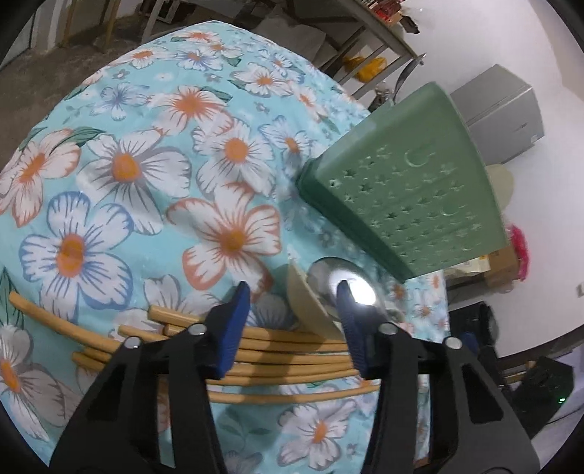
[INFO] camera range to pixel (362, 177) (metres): 0.16
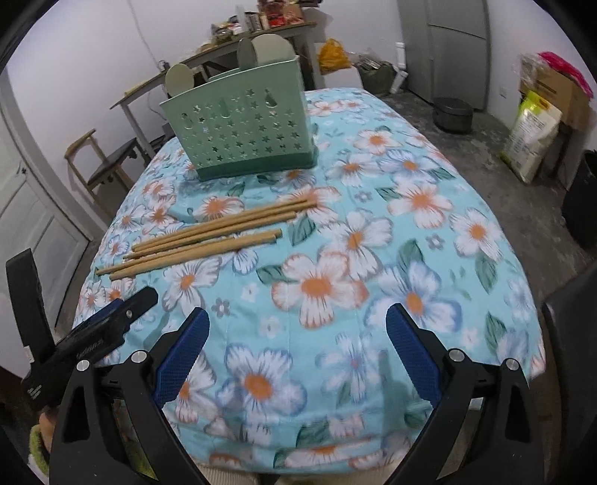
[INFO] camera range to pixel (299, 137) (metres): 0.25
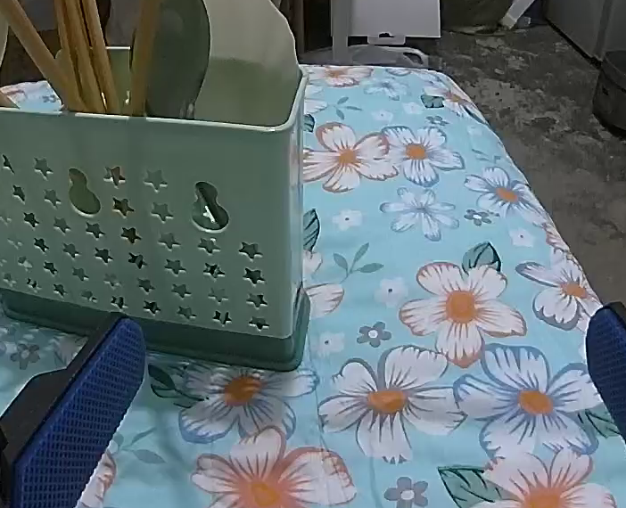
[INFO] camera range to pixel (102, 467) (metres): 0.22
